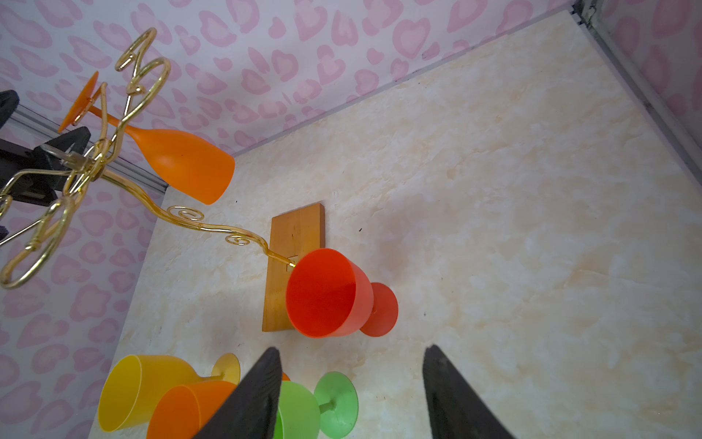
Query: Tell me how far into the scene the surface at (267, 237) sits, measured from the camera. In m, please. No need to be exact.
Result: 0.54
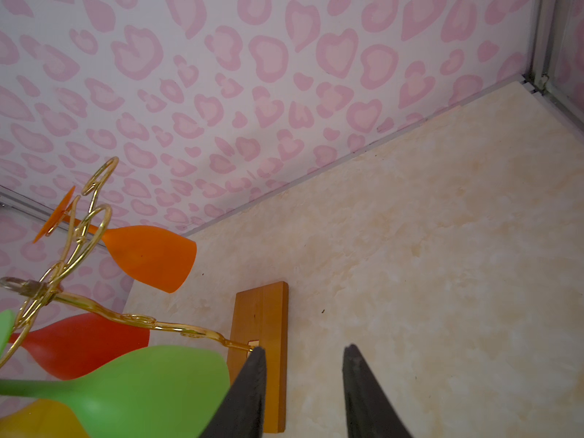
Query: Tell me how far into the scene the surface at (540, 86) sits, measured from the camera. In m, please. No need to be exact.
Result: 0.42
